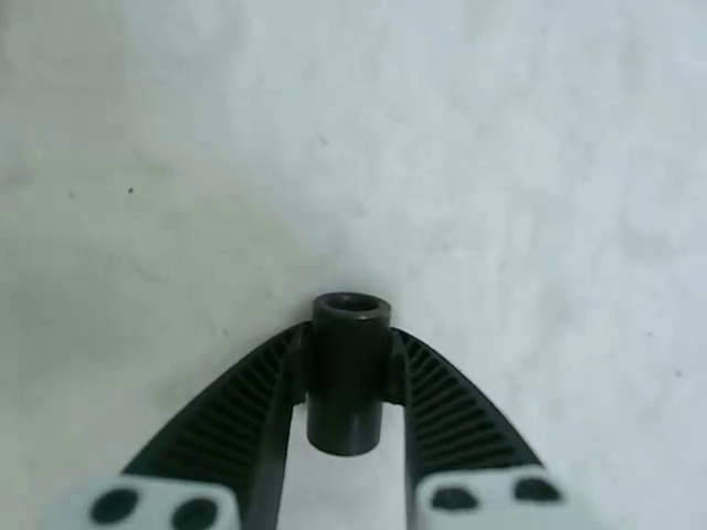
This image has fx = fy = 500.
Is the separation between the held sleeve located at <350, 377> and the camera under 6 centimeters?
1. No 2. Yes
1
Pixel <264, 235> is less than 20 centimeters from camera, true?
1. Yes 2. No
1
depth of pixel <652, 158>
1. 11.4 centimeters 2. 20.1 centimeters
1
